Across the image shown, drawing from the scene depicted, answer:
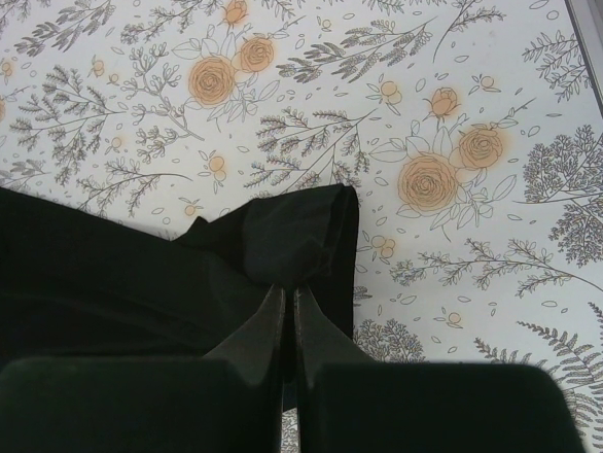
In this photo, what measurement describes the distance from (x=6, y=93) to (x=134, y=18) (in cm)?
14.3

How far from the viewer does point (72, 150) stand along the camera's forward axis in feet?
1.133

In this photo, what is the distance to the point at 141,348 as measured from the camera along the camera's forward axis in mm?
315

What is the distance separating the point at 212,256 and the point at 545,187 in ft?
0.771

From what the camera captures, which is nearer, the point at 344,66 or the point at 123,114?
the point at 344,66

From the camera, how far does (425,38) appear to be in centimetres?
28.0

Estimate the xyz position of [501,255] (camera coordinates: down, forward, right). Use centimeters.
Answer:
(1.9, 26.5, 13.1)

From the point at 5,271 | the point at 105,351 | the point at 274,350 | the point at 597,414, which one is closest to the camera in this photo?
the point at 274,350

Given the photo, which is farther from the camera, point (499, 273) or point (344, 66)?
point (344, 66)

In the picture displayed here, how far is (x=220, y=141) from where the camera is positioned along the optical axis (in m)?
0.313

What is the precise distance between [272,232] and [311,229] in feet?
0.097

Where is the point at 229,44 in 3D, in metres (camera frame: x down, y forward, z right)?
(-0.140, 0.314, -0.055)

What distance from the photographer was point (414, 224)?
278 mm

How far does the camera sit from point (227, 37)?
0.314 meters

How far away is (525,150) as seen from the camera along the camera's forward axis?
10.38 inches

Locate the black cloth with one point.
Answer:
(294,243)

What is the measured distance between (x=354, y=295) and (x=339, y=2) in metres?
0.211

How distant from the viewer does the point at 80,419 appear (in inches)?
1.20
